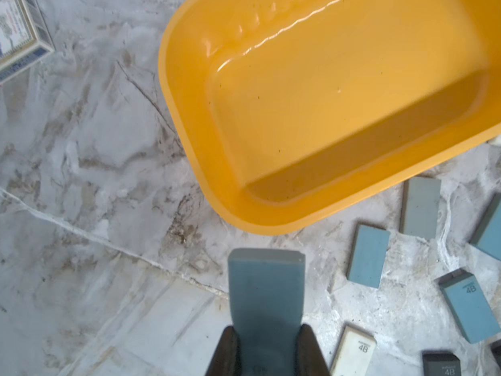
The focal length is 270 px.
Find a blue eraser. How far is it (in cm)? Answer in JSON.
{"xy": [467, 303], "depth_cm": 20.5}
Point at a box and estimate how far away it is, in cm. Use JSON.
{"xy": [6, 41], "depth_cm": 24.9}
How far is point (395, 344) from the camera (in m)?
0.22
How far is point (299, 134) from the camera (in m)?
0.23
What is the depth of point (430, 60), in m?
0.22
